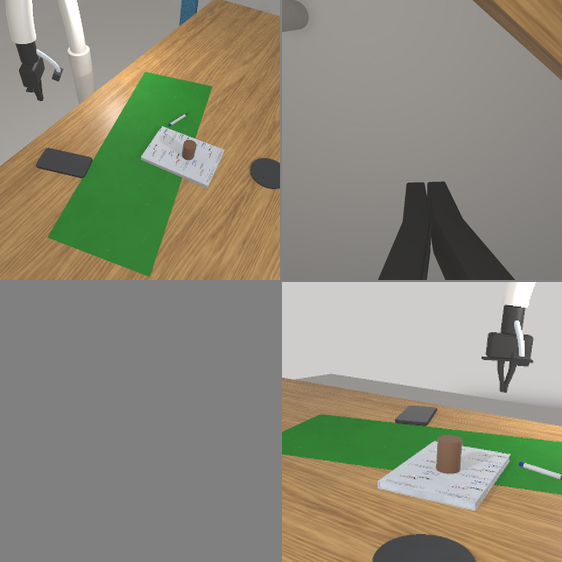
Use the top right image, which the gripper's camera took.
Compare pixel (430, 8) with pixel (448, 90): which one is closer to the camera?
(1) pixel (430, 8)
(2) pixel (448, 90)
(1)
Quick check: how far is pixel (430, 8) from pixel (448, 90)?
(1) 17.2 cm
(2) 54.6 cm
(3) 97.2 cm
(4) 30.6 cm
(4)
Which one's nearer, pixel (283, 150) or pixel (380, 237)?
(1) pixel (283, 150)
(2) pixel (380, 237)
(1)
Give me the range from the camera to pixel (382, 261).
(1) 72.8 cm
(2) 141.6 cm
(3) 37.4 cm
(2)
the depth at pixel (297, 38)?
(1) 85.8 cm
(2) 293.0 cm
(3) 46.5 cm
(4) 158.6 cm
(1)
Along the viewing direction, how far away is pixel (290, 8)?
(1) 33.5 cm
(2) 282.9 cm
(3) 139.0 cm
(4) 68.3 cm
(4)
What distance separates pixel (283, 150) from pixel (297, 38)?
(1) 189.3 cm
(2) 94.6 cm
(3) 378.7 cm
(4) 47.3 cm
(4)
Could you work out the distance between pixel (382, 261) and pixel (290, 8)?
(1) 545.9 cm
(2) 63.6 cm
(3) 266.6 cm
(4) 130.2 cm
(4)
